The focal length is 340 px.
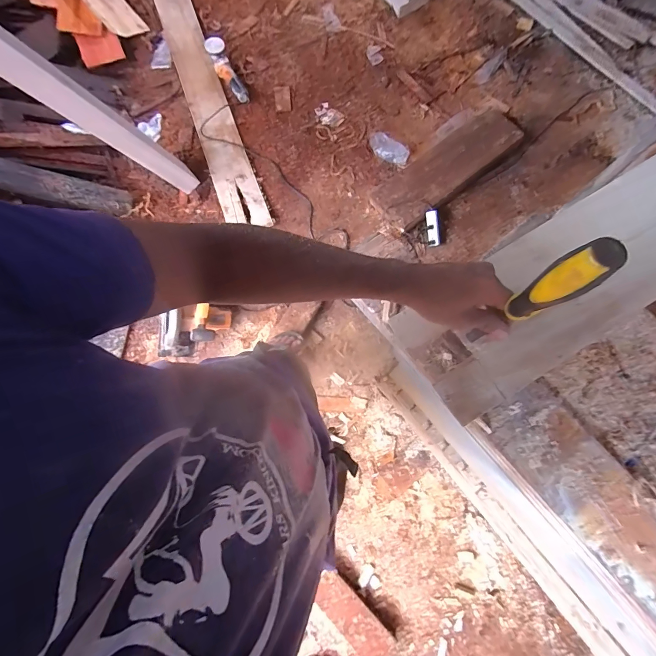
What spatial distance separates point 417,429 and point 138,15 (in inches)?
91.84

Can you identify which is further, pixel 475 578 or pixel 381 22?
pixel 381 22

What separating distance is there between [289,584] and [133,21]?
2.369 meters

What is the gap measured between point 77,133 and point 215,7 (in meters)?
1.011

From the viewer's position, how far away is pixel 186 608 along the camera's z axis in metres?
0.184

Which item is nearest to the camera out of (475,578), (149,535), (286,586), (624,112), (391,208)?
(149,535)

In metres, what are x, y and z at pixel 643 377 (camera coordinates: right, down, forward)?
(0.493, 0.077, 0.536)

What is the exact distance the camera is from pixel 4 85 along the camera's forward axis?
4.525 ft

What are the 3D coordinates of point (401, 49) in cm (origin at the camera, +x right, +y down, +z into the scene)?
(36.3, -136.7, 168.4)

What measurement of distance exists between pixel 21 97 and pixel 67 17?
597mm

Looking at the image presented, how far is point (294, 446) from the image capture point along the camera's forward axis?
13.70 inches

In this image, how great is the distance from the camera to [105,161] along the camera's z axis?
56.63 inches

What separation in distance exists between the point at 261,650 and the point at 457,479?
1143 millimetres

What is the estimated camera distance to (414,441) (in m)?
1.233

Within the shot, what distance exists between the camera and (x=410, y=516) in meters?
1.187

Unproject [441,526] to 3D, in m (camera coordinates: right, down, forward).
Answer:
(0.391, 0.681, 1.176)

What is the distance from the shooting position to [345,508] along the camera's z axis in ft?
3.930

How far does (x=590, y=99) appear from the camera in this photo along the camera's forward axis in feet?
5.279

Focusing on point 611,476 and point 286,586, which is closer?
point 286,586

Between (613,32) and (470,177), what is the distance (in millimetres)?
1157

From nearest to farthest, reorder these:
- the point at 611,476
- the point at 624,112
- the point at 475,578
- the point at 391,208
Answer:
1. the point at 611,476
2. the point at 475,578
3. the point at 391,208
4. the point at 624,112

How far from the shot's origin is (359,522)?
3.888ft

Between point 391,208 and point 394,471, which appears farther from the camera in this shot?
point 391,208
